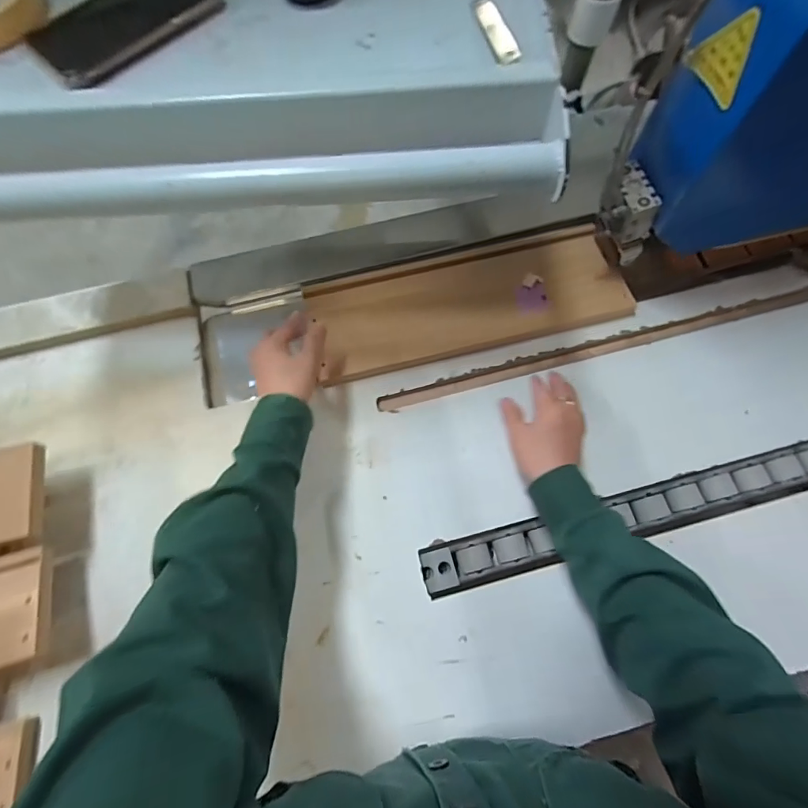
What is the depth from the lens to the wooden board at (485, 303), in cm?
56.1
